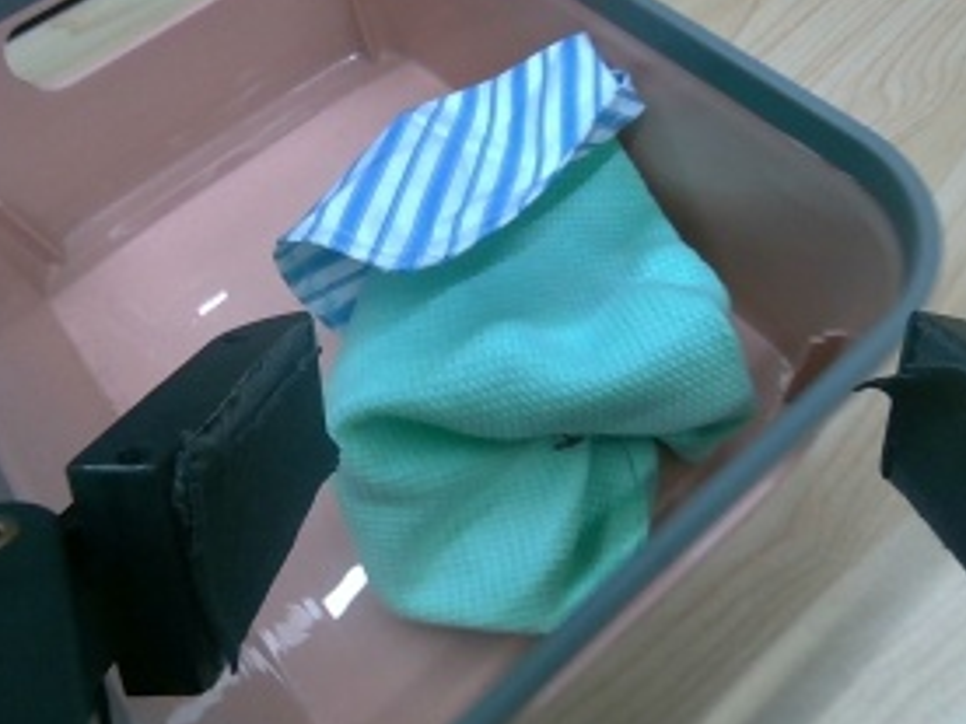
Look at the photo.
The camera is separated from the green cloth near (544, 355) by 18.2 centimeters.
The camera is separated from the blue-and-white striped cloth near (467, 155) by 20.1 centimeters.
